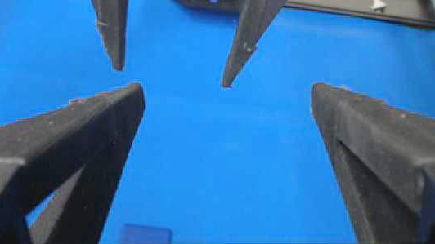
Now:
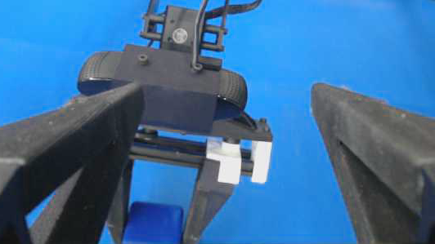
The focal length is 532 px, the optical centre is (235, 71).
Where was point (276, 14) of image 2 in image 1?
[272, 45]
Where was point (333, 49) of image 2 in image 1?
[326, 78]
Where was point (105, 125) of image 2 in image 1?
on the gripper
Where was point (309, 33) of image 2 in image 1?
[303, 64]
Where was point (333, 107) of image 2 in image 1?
on the gripper
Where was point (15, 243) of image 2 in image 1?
on the gripper
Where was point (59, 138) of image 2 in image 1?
on the gripper
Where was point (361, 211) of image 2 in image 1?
on the gripper
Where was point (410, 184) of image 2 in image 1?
on the gripper
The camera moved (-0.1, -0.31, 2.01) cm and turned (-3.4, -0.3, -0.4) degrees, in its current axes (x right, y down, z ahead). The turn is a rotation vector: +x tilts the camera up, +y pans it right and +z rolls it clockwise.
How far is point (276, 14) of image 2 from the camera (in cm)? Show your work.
Match in image 1: (272, 45)
Lens distortion: small
With the camera's turn undone = (272, 45) rotated by (3.4, 0.3, 0.4) degrees = (275, 13)
Shift in x = 275 - 276 = -1 px, too small to triangulate
Depth by eye ~ 70.6 cm
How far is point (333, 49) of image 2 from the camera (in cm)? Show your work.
Match in image 1: (326, 78)
Lens distortion: small
With the camera's turn undone = (326, 78) rotated by (3.4, 0.3, 0.4) degrees = (329, 47)
Shift in x = 329 - 333 = -4 px, too small to triangulate
Depth by eye ~ 66.7 cm
